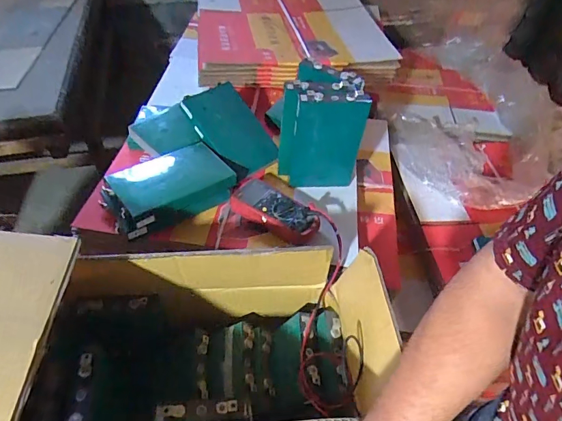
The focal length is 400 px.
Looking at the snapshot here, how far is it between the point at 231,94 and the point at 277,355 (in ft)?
1.90

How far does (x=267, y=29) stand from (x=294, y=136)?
528mm

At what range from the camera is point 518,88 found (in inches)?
57.85

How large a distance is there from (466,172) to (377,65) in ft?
1.27

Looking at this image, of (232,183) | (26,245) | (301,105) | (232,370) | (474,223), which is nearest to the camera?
(26,245)

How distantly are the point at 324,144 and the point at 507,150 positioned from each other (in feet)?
2.46

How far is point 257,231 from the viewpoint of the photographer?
2.540ft

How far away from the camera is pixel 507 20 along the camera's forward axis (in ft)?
6.84

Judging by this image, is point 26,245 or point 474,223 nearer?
point 26,245

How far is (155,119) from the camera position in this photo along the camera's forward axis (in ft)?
2.92

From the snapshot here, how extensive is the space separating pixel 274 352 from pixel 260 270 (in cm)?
16.9

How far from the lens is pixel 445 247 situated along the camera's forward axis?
968 mm

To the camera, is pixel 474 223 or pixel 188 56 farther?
pixel 188 56

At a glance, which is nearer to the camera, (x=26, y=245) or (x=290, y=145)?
(x=26, y=245)

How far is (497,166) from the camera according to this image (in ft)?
4.02

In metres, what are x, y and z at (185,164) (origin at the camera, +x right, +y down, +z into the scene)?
(-0.188, -0.090, 0.781)

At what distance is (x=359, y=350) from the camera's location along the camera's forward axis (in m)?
0.57

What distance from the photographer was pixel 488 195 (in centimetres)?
103.8

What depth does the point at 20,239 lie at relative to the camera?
0.49m

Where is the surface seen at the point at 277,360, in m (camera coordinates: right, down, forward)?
(-0.007, 0.257, 0.686)

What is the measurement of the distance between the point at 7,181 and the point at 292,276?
1.58 meters

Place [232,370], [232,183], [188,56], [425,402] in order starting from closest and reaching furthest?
[425,402] → [232,370] → [232,183] → [188,56]

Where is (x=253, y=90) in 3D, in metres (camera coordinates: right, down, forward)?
(-0.077, -0.335, 1.117)
